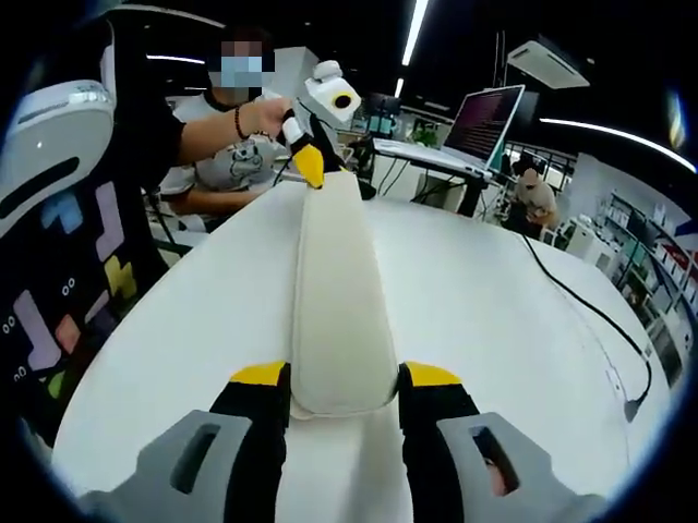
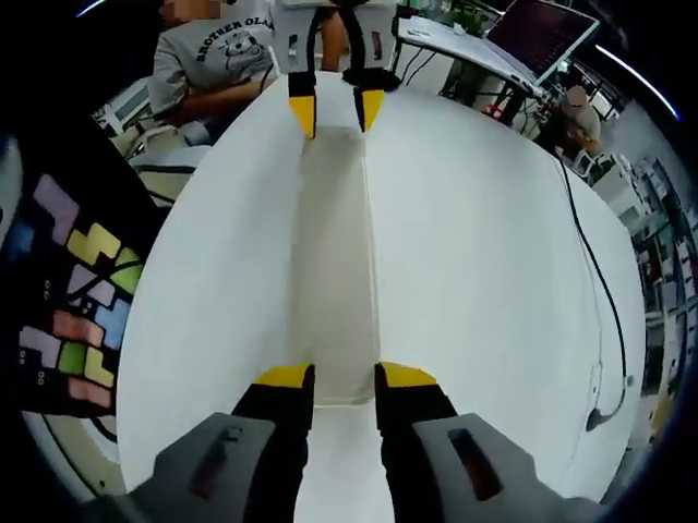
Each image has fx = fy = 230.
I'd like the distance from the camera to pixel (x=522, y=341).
16.4 centimetres
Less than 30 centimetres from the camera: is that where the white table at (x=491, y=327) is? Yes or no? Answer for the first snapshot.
Yes
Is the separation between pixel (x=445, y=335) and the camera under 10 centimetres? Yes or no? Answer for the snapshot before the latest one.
No
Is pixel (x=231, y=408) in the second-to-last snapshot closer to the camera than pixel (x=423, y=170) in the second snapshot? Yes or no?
Yes
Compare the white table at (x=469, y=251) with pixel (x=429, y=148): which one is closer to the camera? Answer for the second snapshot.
The white table at (x=469, y=251)
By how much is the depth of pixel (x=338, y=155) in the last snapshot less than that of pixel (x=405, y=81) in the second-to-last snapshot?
327.6 centimetres
